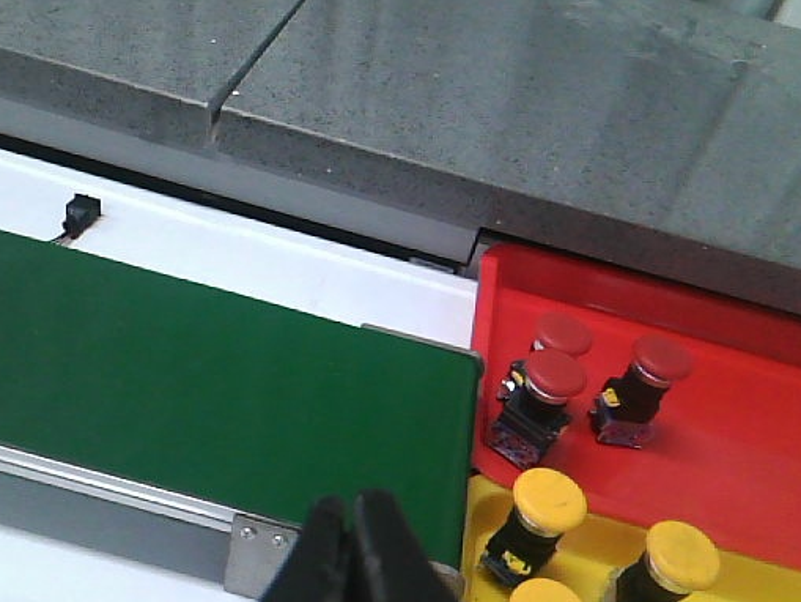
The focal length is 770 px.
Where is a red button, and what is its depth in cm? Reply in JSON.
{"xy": [658, 355], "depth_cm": 49.2}
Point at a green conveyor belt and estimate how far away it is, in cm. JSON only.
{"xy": [49, 350], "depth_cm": 41.6}
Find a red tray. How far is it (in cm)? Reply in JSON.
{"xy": [749, 460], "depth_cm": 54.7}
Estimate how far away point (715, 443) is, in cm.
55.4
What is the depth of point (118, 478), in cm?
36.8
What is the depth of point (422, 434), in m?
0.422
